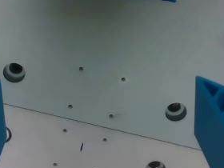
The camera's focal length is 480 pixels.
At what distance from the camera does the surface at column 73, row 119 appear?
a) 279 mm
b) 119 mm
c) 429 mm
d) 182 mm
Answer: c) 429 mm
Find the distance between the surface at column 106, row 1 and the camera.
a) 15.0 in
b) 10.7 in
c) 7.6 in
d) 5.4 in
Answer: a) 15.0 in
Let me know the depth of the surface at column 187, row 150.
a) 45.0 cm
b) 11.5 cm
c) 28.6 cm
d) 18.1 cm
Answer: a) 45.0 cm
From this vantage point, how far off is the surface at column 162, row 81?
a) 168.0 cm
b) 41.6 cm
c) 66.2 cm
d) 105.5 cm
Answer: b) 41.6 cm
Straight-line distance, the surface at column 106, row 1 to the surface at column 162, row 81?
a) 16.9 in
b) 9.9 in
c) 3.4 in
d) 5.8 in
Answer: c) 3.4 in
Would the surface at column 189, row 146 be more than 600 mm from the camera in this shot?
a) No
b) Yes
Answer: a) No
